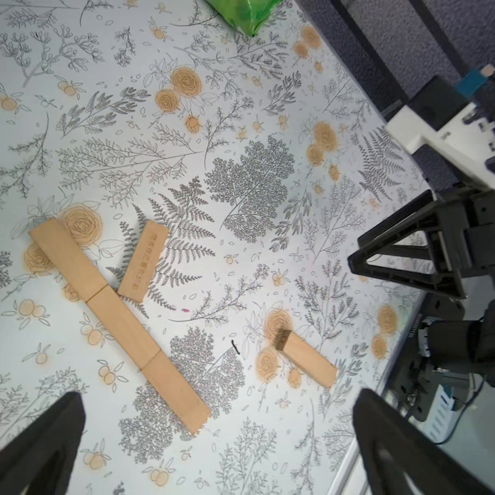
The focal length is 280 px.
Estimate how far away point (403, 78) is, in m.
0.496
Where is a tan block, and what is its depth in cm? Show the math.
Location: (159, 372)
Edges: (151, 360), (203, 424)
Span in the image = √((203 − 151)² + (424 − 360)²) = 82 px
True span ≈ 7.4 cm
Distance = focal length × true span / span in the image = 280 × 7.4 / 82 = 25.3 cm
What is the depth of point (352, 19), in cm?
49.4
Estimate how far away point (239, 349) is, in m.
0.302
